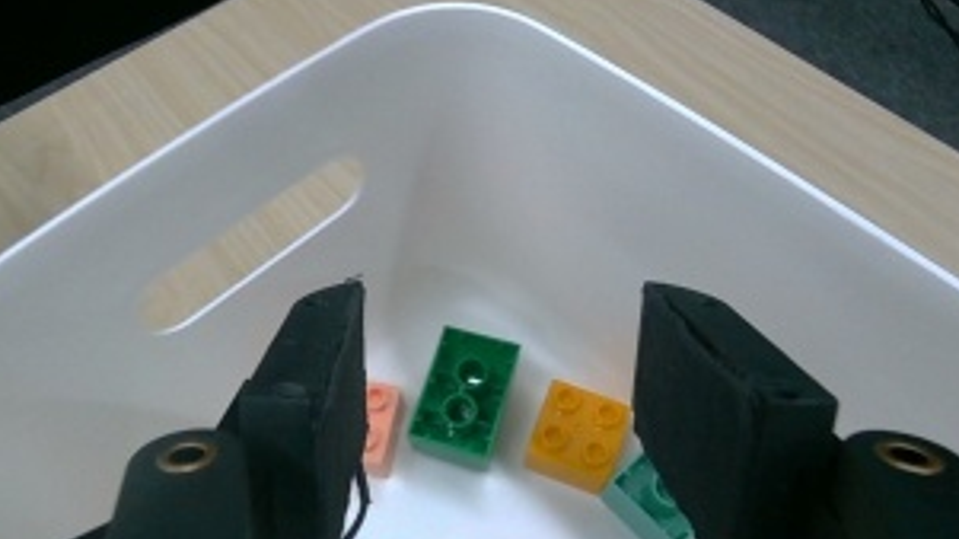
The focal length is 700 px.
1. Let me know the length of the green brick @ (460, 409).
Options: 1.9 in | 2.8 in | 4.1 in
1.9 in
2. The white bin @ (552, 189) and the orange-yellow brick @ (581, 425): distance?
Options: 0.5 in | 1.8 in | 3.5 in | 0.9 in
3.5 in
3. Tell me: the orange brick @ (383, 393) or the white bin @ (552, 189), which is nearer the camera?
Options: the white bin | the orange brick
the white bin
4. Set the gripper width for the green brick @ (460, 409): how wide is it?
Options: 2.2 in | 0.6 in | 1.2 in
1.2 in
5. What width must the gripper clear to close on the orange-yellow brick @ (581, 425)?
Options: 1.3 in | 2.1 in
1.3 in
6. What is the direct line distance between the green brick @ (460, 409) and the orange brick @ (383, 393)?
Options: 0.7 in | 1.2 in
1.2 in
